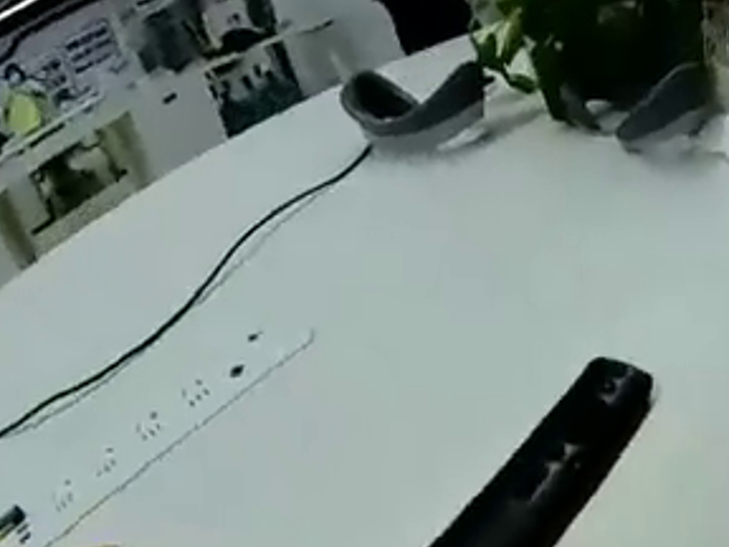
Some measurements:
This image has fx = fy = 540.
Prompt: Which of point 122,8 and point 358,18 is at the greater distance from the camera?
Response: point 122,8

Prompt: Checking: how far is point 608,305 from my camera right now, in cm?
Response: 30.2

Prompt: Estimate the real-world distance between point 608,305 and point 122,8. Measure in cm.
Response: 512.2

Prompt: Report the depth value at point 548,340. Measure in cm.
Response: 29.7

Prompt: If you measured from the camera, would point 97,484 or point 702,345 be closer?
Response: point 702,345

Prompt: how far away is point 74,246 from the camera in this shot
Measure in cm.
Response: 73.3

